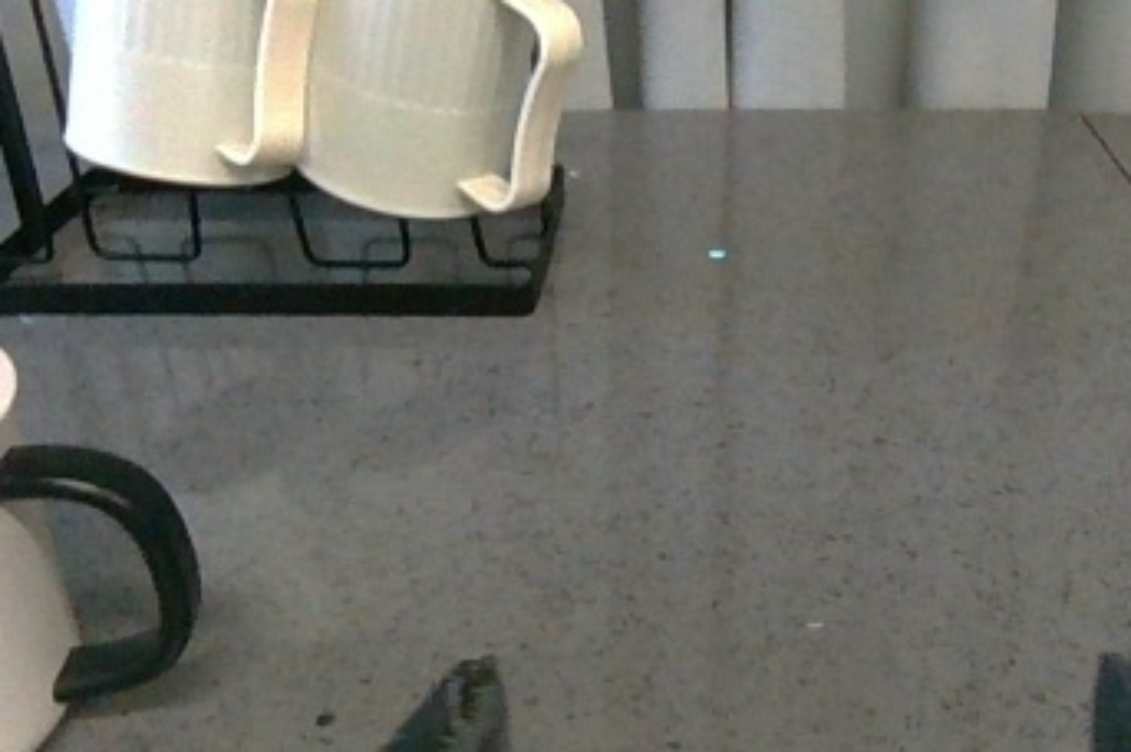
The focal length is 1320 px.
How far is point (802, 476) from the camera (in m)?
0.405
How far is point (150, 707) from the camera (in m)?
0.323
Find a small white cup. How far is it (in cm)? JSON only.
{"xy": [166, 80], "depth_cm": 44.5}
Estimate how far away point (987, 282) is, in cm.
52.0
